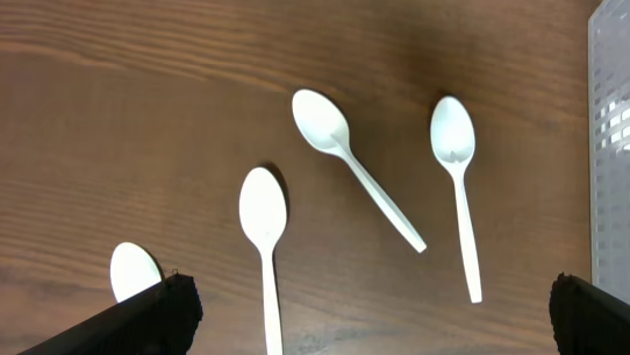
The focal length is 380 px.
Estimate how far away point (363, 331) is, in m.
0.296
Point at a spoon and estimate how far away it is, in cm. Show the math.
Location: (451, 130)
Edges: (447, 96), (473, 302)
Apparent span = √((473 - 447)² + (302 - 96)²) = 208 px
Actual span ≈ 17.0 cm
Distance = focal length · actual span / apparent span = 380 · 17.0 / 208 = 31.1 cm
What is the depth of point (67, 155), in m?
0.330
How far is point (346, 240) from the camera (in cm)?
31.2
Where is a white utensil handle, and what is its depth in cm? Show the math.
Location: (462, 200)
Edges: (458, 177), (476, 301)
Apparent span = √((476 - 458)² + (301 - 177)²) = 125 px
Actual span ≈ 10.1 cm
Distance = focal length · actual span / apparent span = 380 · 10.1 / 125 = 30.7 cm
